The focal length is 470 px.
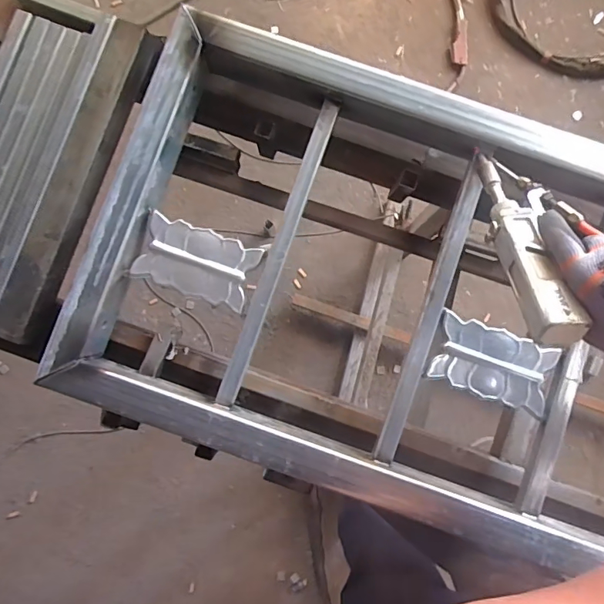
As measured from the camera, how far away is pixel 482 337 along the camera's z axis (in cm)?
51.7

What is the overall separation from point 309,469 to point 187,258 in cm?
26.4

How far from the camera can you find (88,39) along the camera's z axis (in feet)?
1.94

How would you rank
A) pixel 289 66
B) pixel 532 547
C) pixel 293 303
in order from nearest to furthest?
pixel 532 547 → pixel 289 66 → pixel 293 303

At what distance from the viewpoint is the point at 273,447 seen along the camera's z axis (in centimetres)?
48.3

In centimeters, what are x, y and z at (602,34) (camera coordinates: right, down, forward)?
(97.5, -87.0, 151.6)

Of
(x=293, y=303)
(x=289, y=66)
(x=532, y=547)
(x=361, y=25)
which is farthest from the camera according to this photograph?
(x=361, y=25)

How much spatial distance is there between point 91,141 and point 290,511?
1.17 meters

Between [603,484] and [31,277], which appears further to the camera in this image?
[603,484]

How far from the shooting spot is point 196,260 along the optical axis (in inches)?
20.55

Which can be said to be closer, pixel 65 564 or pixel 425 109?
pixel 425 109

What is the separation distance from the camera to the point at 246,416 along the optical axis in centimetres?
52.1

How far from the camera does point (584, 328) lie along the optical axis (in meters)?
0.37

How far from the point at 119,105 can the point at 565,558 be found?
718 mm

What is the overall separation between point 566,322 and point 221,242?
348 millimetres

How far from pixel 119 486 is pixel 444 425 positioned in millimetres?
978

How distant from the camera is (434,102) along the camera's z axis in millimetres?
513

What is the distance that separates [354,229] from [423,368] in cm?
18.8

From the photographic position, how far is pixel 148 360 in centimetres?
52.9

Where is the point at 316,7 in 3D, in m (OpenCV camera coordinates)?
(0.048, -0.989, 1.565)

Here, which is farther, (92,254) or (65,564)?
(65,564)

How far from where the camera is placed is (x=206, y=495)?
1.35 m

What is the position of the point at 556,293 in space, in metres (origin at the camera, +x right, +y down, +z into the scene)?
(0.211, -0.007, 0.386)
